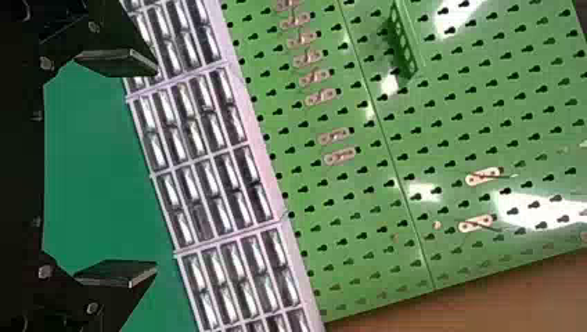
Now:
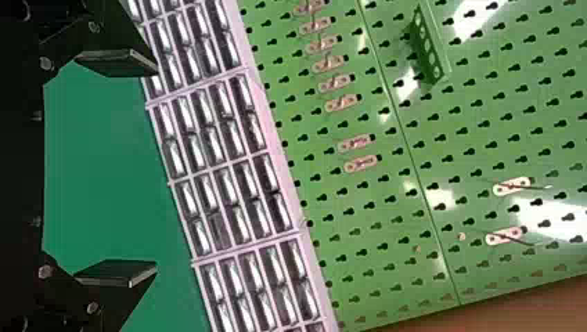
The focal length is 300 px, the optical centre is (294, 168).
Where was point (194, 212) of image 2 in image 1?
[176, 204]
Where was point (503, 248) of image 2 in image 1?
[475, 235]
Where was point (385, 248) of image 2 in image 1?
[364, 237]
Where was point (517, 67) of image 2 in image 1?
[487, 62]
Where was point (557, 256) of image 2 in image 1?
[524, 242]
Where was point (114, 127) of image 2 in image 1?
[93, 120]
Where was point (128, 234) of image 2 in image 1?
[109, 225]
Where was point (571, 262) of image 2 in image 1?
[536, 247]
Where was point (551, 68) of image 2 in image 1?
[519, 64]
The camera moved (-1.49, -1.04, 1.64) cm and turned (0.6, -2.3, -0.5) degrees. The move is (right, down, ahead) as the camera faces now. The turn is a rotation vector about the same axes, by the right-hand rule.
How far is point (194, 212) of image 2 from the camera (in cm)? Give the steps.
Match in image 1: (176, 204)
Lens distortion: small
Without the rotation = (176, 204) rotated by (-0.6, 2.3, 0.5) degrees = (189, 206)
Disparity in y = 206 - 212 = -6 px, too small to triangulate
Depth ≈ 58.4 cm
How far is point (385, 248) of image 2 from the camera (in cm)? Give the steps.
Match in image 1: (364, 237)
Lens distortion: small
Without the rotation = (364, 237) rotated by (-0.6, 2.3, 0.5) degrees = (376, 242)
Disparity in x = 376 - 385 = -9 px, too small to triangulate
Depth ≈ 70.1 cm
